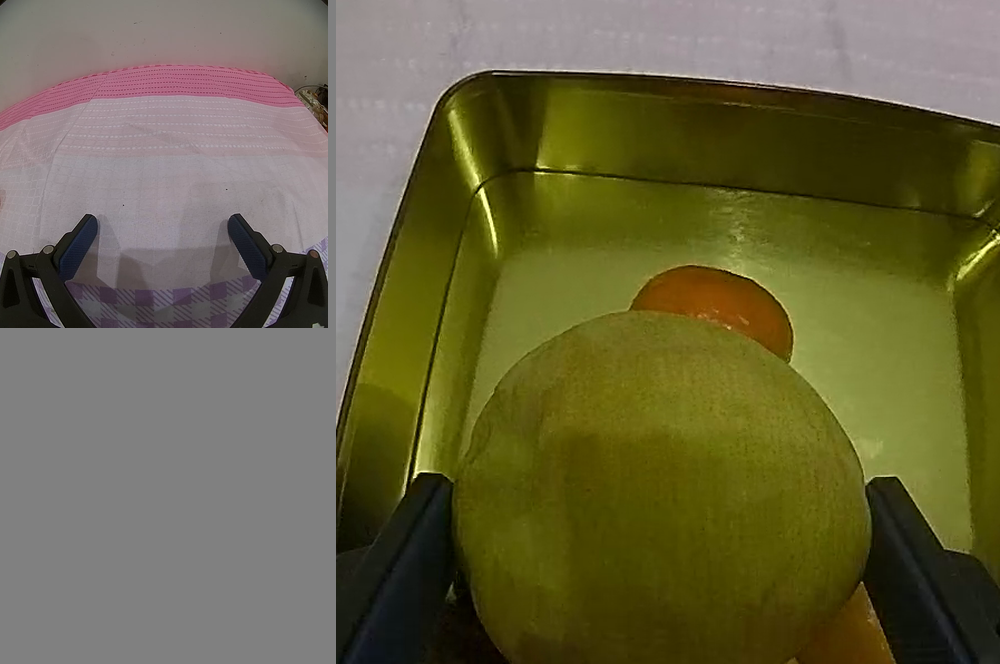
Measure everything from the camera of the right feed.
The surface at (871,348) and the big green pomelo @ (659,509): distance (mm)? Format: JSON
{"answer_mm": 126}
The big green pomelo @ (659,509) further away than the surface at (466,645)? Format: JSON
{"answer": false}
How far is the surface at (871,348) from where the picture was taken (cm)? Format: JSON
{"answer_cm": 19.1}
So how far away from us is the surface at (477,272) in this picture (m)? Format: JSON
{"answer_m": 0.193}
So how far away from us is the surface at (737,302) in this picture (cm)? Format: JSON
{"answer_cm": 15.8}
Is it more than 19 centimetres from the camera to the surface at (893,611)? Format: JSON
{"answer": false}
